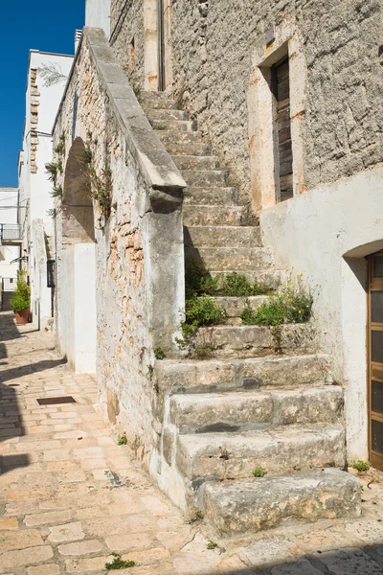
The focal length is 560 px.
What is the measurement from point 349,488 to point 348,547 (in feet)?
1.35

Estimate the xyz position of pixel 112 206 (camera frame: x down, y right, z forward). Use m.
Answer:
(-0.80, -0.78, 5.59)

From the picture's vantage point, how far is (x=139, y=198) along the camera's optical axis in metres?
4.50

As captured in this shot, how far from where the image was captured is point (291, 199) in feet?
16.4

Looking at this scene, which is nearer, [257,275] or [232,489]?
[232,489]

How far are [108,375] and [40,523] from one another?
2.54 m

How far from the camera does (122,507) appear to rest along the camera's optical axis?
145 inches

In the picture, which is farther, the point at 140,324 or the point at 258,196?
the point at 258,196

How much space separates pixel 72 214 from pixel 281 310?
606 centimetres

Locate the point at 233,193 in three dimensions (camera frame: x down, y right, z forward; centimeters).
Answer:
(-105, 46, 629)

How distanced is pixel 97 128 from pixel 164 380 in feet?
11.5

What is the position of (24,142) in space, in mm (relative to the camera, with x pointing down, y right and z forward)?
(-6068, -6989, 23578)

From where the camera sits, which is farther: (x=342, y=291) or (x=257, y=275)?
(x=257, y=275)

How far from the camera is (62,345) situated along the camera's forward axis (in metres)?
10.4

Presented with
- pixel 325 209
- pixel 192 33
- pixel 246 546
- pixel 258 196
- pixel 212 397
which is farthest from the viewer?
pixel 192 33

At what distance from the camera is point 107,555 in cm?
299

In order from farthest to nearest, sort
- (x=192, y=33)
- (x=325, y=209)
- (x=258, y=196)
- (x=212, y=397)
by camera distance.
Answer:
(x=192, y=33)
(x=258, y=196)
(x=325, y=209)
(x=212, y=397)

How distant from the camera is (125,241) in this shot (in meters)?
5.06

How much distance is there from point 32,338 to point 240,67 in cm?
964

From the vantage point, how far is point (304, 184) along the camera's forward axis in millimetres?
4832

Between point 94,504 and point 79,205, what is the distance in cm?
675

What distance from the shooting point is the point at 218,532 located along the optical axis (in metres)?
3.04

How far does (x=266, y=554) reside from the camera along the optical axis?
2.87m
